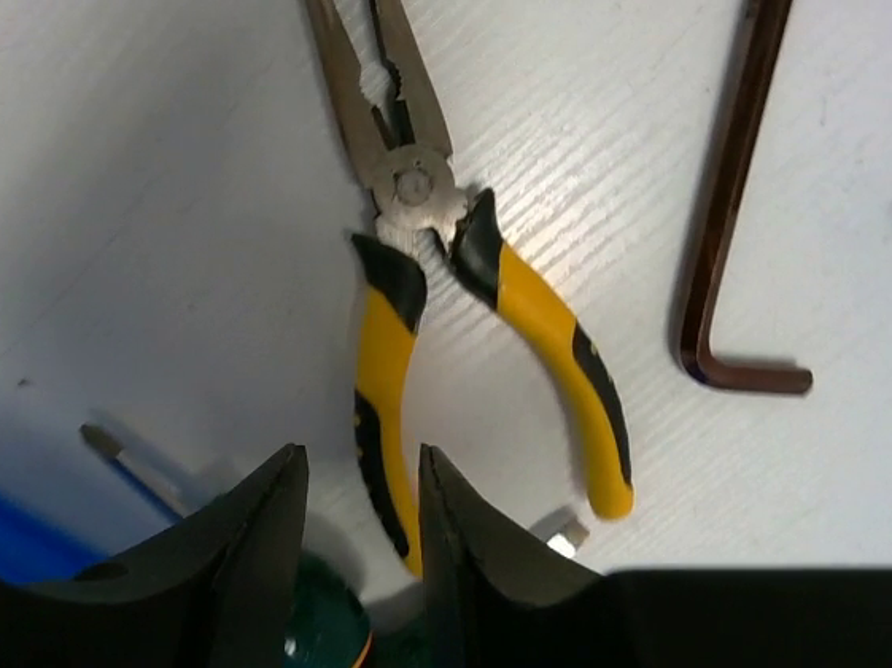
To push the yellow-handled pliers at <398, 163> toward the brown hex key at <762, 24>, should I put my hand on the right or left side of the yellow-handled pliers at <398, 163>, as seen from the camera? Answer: left
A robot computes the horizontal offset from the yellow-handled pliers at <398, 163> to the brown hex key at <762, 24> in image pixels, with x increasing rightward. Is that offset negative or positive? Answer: positive
